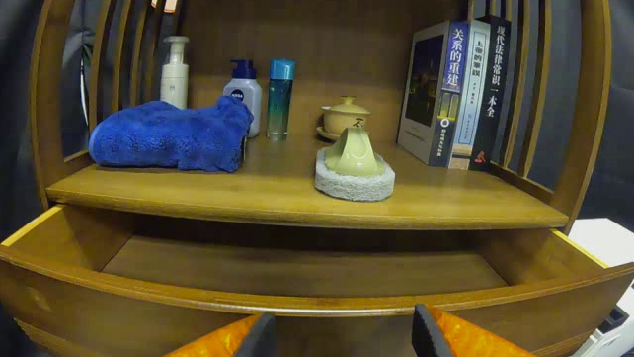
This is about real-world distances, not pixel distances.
[INFO] distance from the spot at (328,174) to the spot at (585,112): 11 inches
[INFO] the spot at (192,249) camera distance: 14 inches
[INFO] distance from camera to the spot at (585,112): 10 inches
